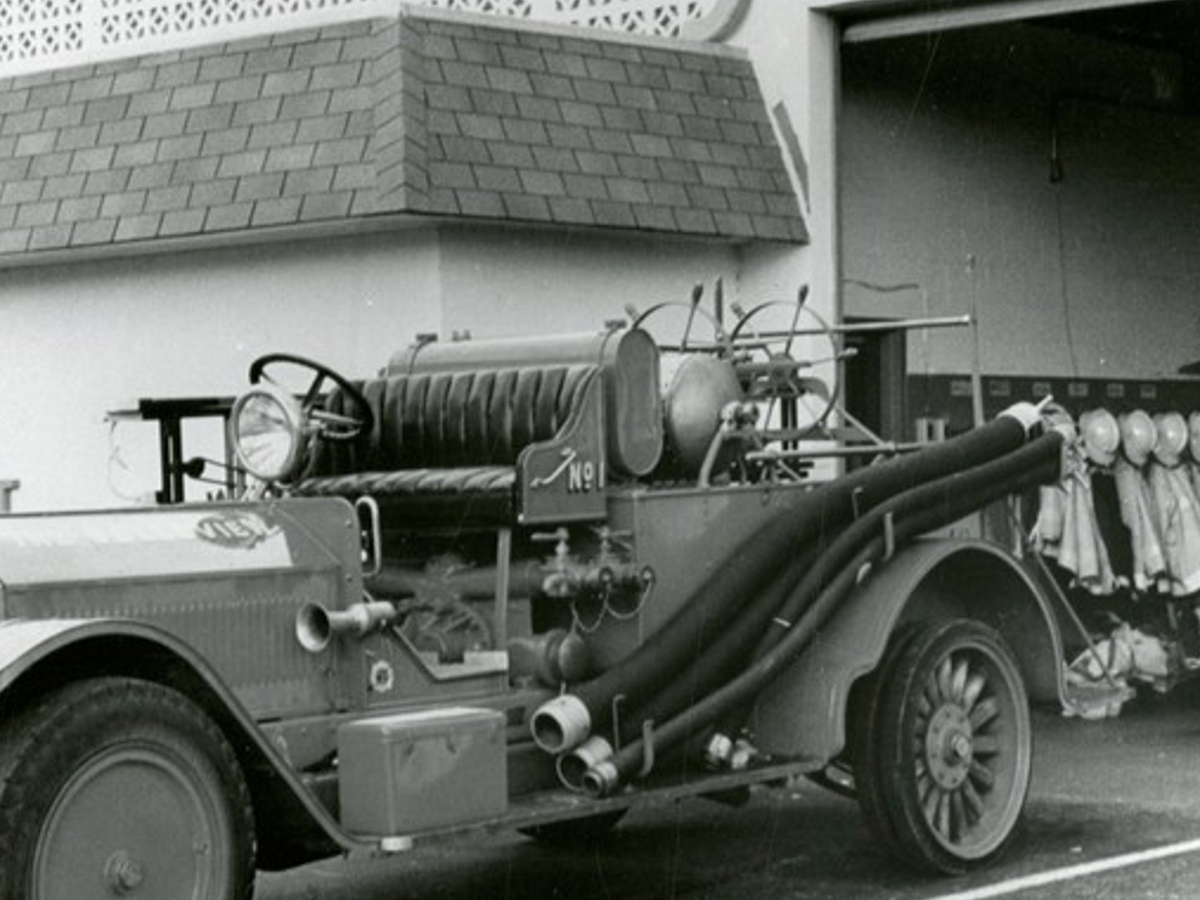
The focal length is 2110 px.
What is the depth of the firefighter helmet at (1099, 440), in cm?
1263.3
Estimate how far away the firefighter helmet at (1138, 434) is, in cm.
1281.2
